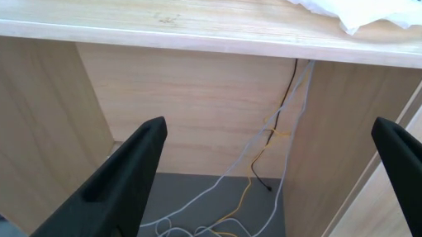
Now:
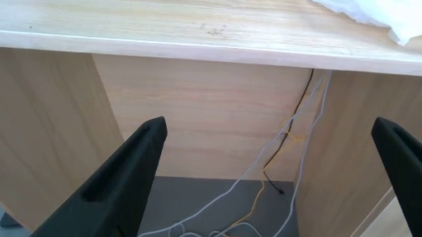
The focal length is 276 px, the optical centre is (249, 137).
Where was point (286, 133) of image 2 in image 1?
[272, 129]
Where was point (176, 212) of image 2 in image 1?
[163, 207]
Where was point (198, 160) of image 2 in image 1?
[186, 156]
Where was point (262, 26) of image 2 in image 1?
[216, 15]
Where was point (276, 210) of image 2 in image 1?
[263, 207]
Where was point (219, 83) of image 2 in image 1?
[203, 79]
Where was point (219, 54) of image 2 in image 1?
[167, 41]
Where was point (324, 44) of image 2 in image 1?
[272, 32]
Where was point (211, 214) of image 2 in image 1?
[198, 209]
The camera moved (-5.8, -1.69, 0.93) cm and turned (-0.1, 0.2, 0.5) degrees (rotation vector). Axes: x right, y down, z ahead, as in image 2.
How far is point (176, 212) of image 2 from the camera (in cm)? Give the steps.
Match in image 1: (163, 207)
Lens distortion: small
Without the rotation = (163, 207) rotated by (0.1, -0.2, -0.5) degrees = (163, 207)
Parallax in x = 163 - 176 = -13 px
Pixels from centre = 163 - 249 = -86 px
Depth = (focal length * move right - pixels from centre * move ahead) / parallax = (276 * (-5.8) - (-86) * 0.93) / (-13) = (-1600.8 - (-79.98)) / (-13) = -1520.82 / (-13) = 117.0 cm
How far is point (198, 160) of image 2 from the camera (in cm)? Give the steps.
Match in image 1: (186, 156)
Lens distortion: small
Without the rotation = (186, 156) rotated by (0.1, -0.2, -0.5) degrees = (185, 156)
Parallax in x = 185 - 198 = -13 px
Pixels from centre = 185 - 249 = -64 px
Depth = (focal length * move right - pixels from centre * move ahead) / parallax = (276 * (-5.8) - (-64) * 0.93) / (-13) = (-1600.8 - (-59.52)) / (-13) = -1541.28 / (-13) = 118.6 cm
